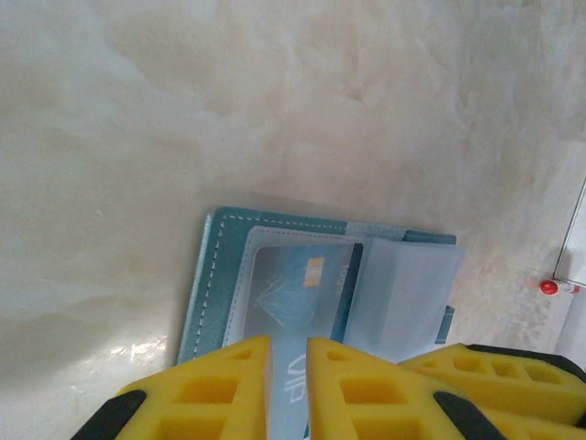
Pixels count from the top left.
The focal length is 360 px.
What is the Euclidean distance between the surface at [408, 265] and the surface at [512, 221], in m? Roughly is fine. Reply in plain English.
I get 0.18 m.

How far does the surface at [505, 185] lie from the point of view of this shot, in m? Roughly is fine. Reply in plain English.
Approximately 0.26 m.

Does the surface at [226, 230] or the surface at [512, 221] sit farther from the camera? Reply in plain English.
That would be the surface at [512, 221].

What distance is the surface at [140, 161] from the camera at, in m? Roughly is fine. Reply in plain English.
About 0.09 m.

I want to know how far the surface at [165, 33] is from the camera. Give it in m. Roughly is fine. Reply in plain English.
The surface at [165, 33] sits about 0.08 m away.

Judging from the image, how far is the surface at [140, 161] from the surface at [165, 33], in m? Roughly is fine. Reply in plain English.
The distance is about 0.03 m.

How far away from the viewer does the surface at [574, 214] sit, in m? Roughly is fine. Reply in plain English.
That's 0.42 m.

